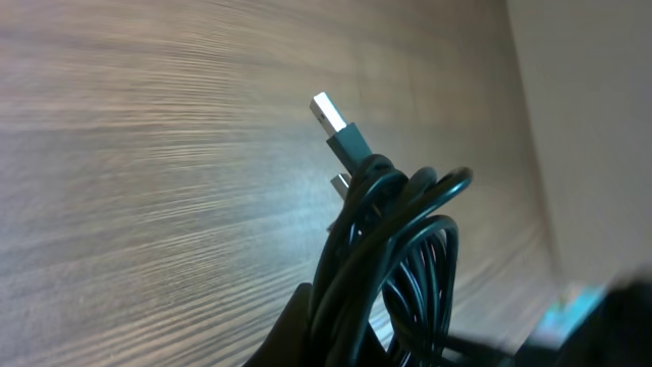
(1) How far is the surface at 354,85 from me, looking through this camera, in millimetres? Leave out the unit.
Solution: 374
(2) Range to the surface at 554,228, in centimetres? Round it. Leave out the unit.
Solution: 76
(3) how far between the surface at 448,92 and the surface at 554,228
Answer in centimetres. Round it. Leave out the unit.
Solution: 49
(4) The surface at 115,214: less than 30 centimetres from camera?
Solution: yep
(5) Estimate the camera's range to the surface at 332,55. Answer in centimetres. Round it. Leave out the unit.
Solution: 36
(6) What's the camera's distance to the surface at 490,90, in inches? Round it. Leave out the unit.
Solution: 25
